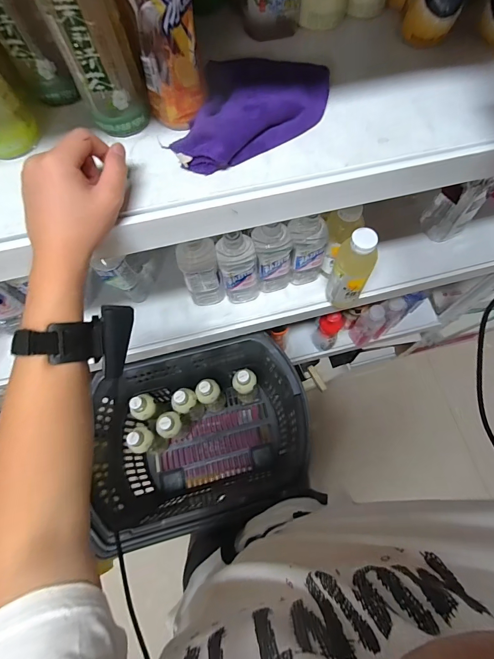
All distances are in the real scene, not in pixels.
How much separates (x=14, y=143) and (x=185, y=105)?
0.185m

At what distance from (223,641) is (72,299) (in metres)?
0.284

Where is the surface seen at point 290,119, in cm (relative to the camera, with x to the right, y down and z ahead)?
(4.8, -22.8, 35.8)

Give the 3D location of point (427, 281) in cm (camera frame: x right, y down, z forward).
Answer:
(38.4, -10.5, 71.1)

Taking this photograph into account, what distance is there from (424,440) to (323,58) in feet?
5.132

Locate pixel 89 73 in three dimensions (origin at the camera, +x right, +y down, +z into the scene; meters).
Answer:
(-0.145, -0.238, 0.316)

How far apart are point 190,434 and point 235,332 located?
431mm

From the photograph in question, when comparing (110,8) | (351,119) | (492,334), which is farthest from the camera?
(492,334)

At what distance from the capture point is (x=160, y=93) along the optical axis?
350 millimetres

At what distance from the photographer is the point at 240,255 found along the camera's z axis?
0.573 metres

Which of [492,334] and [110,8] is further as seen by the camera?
[492,334]

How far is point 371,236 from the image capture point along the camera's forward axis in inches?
20.11

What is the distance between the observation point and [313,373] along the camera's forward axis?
1274mm

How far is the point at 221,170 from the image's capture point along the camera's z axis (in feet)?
1.199

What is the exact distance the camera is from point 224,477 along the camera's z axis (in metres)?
1.062

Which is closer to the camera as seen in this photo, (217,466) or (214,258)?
(214,258)

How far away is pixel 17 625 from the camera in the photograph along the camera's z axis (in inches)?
9.77

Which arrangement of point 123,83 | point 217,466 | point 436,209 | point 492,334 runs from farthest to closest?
point 492,334, point 217,466, point 436,209, point 123,83

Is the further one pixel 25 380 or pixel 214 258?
pixel 214 258

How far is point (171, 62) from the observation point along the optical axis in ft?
1.036

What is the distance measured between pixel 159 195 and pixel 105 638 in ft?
1.194

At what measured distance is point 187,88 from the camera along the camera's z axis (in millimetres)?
345

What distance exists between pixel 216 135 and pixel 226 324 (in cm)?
40.9
